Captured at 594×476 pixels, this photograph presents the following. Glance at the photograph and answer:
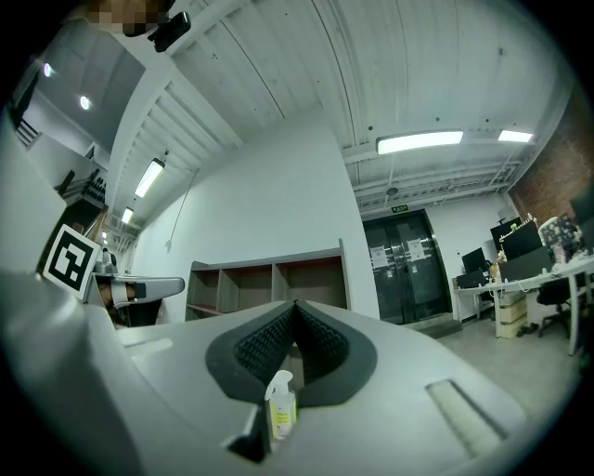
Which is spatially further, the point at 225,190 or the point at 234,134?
the point at 234,134

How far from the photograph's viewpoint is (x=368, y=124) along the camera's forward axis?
51.87 inches

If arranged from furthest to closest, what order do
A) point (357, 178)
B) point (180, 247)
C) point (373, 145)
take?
point (357, 178) → point (373, 145) → point (180, 247)

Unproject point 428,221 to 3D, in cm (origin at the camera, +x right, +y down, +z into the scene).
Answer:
(289.4, -29.6, 245.8)

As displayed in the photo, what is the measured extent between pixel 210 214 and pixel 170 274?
752 millimetres

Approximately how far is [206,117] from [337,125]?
1.537 m

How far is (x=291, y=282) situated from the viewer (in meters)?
0.581

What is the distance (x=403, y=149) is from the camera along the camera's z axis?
1.154 meters

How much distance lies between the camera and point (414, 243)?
2.495 m

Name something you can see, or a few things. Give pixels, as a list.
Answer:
- spray bottle (278,406)

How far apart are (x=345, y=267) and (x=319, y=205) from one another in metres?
0.364

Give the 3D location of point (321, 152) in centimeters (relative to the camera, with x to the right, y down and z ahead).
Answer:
(15.0, -52.8, 82.3)

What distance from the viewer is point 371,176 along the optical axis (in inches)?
81.44

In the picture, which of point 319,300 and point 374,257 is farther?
point 374,257

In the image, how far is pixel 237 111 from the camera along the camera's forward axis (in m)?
1.159

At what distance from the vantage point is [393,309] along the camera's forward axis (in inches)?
88.49

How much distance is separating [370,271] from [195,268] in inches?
36.33

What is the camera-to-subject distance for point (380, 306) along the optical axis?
2.373 m
